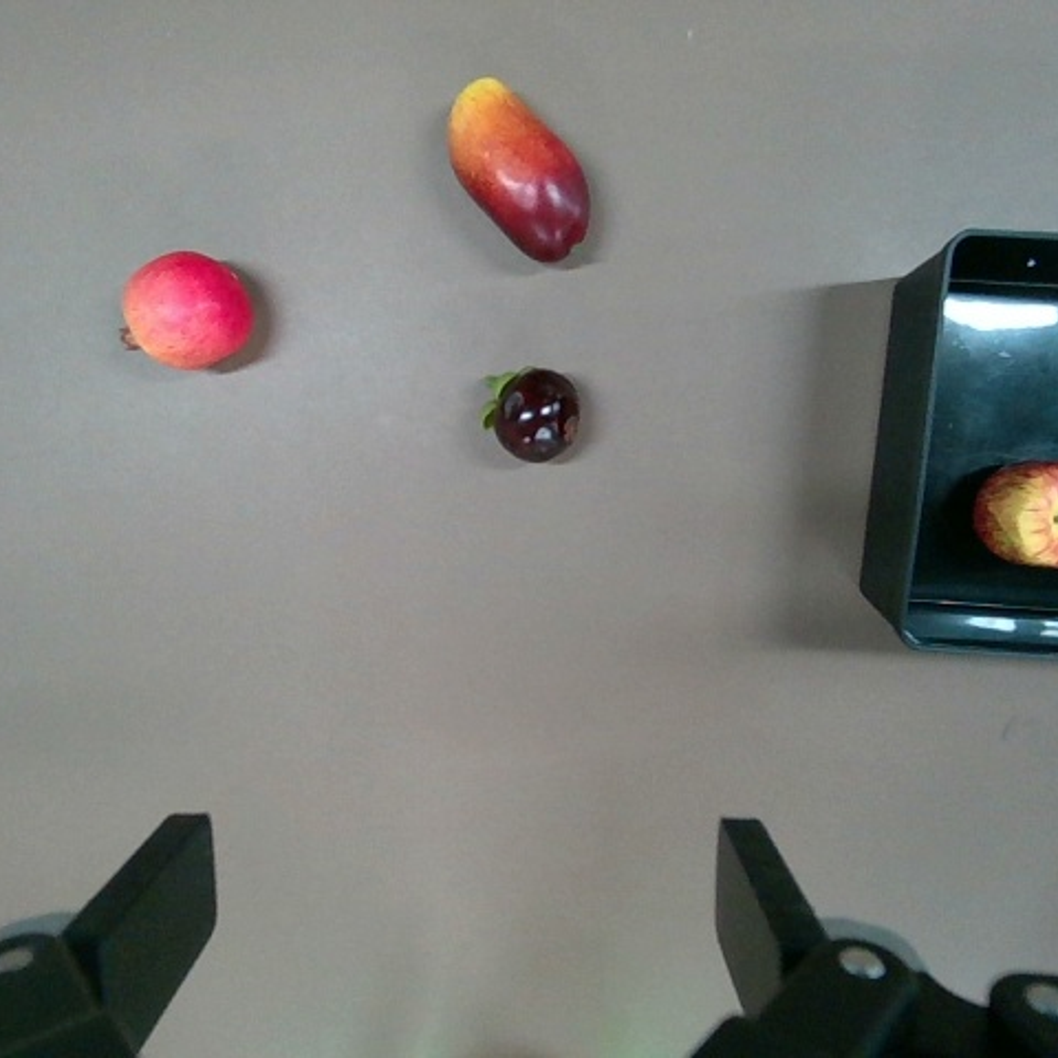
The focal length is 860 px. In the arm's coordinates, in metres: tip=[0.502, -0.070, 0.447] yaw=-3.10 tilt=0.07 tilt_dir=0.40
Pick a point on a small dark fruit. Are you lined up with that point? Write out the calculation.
Small dark fruit: pixel (534, 408)
Going straight down, the gripper lands at: (545, 553)
Gap right in the image: about -0.003 m
Gap up in the image: about 0.101 m
Image right, in the arm's axes = (cos(yaw), sin(yaw)) = (cos(-3.10), sin(-3.10)) = (-0.999, -0.042)
Image up, in the arm's axes = (-sin(yaw), cos(yaw)) = (0.042, -0.999)
Move = gap right * image right + gap up * image up = -0.003 * (-0.999, -0.042) + 0.101 * (0.042, -0.999) = (0.007, -0.101) m
New position = tip + move = (0.502, -0.070) + (0.007, -0.101) = (0.509, -0.171) m
Length of the move = sqrt(0.007^2 + (-0.101)^2) = 0.101 m
Lined up (within 0.02 m)? 0.101 >= 0.02, so no
